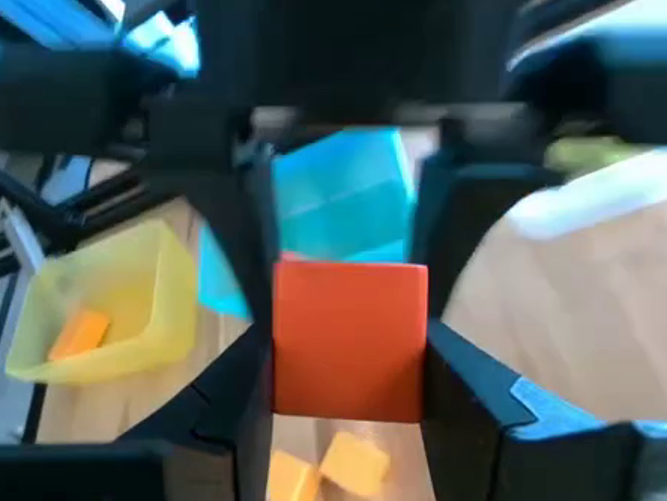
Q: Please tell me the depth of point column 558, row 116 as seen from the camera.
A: Somewhere near 134 millimetres.
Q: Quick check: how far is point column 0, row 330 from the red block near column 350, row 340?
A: Around 2565 millimetres.
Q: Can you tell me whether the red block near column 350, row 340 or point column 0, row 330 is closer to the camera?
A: That would be the red block near column 350, row 340.
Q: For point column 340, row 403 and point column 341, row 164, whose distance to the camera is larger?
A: Point column 341, row 164 is further away.
